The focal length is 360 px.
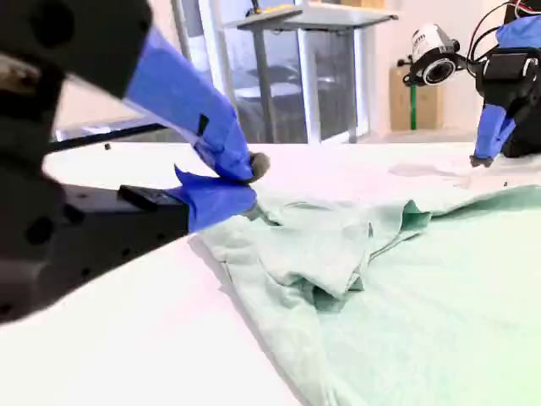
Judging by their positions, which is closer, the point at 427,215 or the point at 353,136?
the point at 427,215

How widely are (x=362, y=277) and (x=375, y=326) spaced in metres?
0.05

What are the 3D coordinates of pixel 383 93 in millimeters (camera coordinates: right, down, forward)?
(707, -848, 2758)

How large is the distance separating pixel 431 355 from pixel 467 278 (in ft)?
0.27

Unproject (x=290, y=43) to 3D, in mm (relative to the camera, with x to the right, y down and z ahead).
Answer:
(6, -1108, 2430)

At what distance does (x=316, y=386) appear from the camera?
0.587ft

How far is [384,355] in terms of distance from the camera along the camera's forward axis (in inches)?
7.54

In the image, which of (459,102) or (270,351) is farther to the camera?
(459,102)

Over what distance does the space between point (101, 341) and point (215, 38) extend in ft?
7.76

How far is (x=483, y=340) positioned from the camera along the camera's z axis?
0.20 metres

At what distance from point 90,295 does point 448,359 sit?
25.1 cm

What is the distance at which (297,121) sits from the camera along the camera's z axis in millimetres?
2603

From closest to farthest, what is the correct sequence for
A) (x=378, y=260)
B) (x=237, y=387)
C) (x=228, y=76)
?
(x=237, y=387), (x=378, y=260), (x=228, y=76)

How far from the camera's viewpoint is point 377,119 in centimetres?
281.1

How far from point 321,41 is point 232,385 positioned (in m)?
2.65

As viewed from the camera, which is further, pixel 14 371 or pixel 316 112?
pixel 316 112

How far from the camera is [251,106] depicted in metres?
2.47

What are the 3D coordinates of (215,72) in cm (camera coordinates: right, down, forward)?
(-46.5, -86.1, 232.4)

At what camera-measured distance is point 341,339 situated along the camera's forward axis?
0.671 feet

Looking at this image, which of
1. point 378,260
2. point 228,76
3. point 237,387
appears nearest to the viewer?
point 237,387

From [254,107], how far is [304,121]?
15.02 inches

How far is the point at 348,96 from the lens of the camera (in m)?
2.70

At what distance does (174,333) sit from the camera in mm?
228
